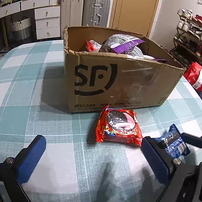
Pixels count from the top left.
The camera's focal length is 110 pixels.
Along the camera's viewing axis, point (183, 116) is 230 millimeters out.
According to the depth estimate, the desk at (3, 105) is 172 millimeters from the camera.
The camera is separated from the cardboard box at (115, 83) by 152 millimeters.
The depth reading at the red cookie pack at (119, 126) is 159 millimeters.
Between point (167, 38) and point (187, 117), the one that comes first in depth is point (187, 117).
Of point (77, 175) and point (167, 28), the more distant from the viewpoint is point (167, 28).
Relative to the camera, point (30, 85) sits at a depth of 221 millimeters.
